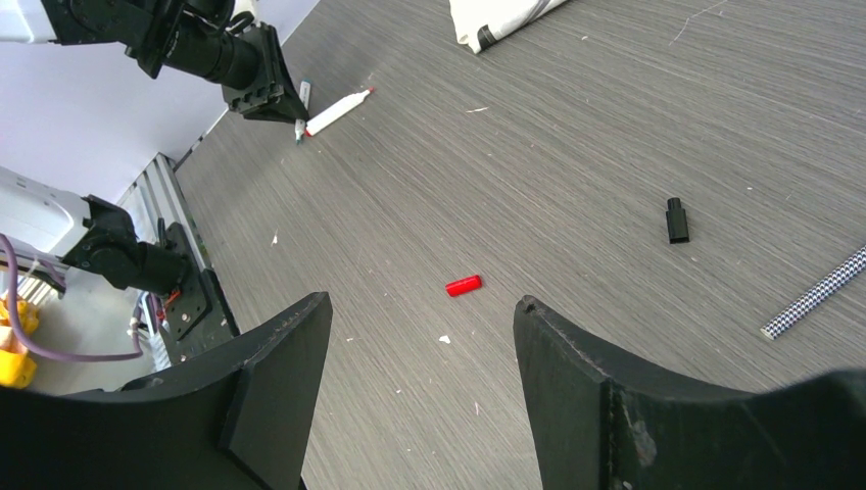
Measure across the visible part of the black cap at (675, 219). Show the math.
True size ≈ 3.4 cm
Opposite edges: (673, 198), (679, 242)
Apparent size = √((679 - 673)² + (242 - 198)²) = 44 px
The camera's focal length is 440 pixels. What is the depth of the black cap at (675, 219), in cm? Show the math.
Distance = focal length × true size / apparent size = 440 × 3.4 / 44 = 34.0 cm
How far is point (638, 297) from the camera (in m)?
0.32
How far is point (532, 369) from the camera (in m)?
0.12
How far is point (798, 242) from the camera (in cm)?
28.7
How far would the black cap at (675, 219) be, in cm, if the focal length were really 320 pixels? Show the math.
Distance = focal length × true size / apparent size = 320 × 3.4 / 44 = 24.7 cm
